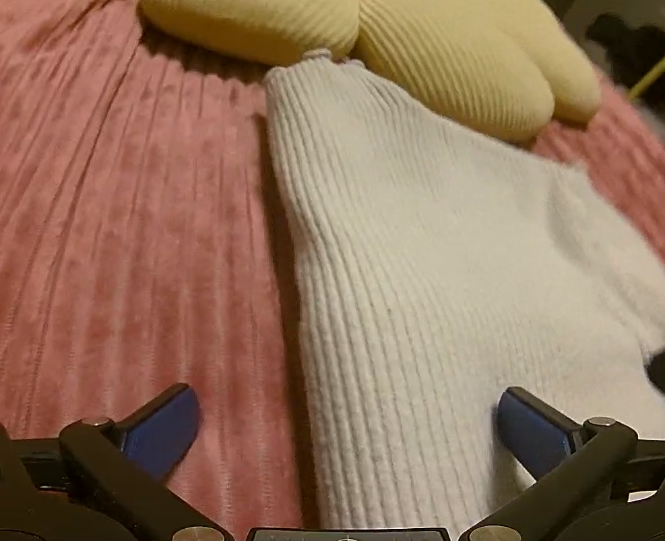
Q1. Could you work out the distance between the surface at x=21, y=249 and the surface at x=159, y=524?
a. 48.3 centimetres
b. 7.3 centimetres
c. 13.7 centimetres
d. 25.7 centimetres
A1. c

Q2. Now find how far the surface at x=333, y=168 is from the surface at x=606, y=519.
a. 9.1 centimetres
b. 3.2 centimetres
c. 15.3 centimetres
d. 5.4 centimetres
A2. c

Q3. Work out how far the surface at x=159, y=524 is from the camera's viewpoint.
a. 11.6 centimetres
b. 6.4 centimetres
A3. b

